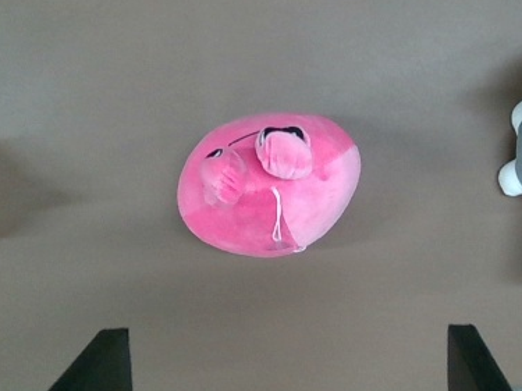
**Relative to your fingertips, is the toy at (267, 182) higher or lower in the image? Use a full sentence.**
In the image, the toy at (267, 182) appears higher than the fingertips.

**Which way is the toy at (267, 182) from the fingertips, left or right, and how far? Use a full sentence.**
The sideways correction needed to align the end effector with the toy at (267, 182) is 4 cm to the left.

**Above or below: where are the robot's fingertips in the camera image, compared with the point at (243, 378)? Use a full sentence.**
In the camera image, the robot's fingertips are above the point at (243, 378).

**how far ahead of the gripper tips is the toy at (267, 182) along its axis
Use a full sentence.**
The gripper's remaining advance to be level with the toy at (267, 182) is 31 cm.

